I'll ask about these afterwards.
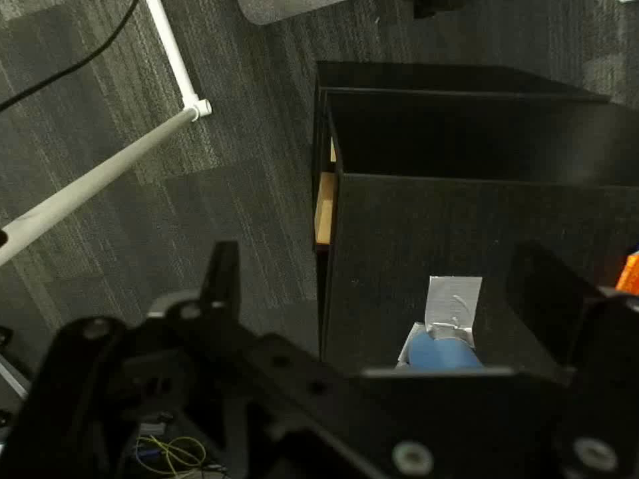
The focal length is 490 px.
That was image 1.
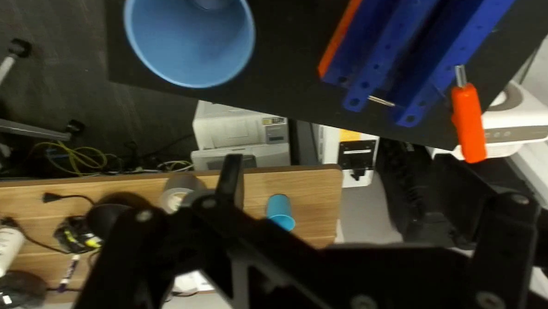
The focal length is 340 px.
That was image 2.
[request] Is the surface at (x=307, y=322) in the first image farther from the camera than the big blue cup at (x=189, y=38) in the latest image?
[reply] Yes
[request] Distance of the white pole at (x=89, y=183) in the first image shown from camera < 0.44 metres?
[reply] No
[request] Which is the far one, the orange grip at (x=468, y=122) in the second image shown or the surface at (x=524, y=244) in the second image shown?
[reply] The orange grip at (x=468, y=122) in the second image shown
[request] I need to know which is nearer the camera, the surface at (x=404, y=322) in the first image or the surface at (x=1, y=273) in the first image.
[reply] The surface at (x=404, y=322) in the first image
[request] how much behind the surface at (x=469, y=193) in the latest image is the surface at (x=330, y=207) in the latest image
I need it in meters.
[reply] 0.84 metres
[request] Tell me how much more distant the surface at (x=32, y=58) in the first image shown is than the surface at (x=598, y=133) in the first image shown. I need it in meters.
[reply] 0.70 metres
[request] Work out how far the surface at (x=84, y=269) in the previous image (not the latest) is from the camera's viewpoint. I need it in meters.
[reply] 1.50 metres
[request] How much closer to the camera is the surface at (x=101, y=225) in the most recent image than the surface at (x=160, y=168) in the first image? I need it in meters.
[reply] 0.47 metres
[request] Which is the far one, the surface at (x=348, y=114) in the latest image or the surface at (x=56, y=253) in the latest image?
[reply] The surface at (x=56, y=253) in the latest image
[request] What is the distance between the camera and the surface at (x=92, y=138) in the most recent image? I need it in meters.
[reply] 1.60 metres
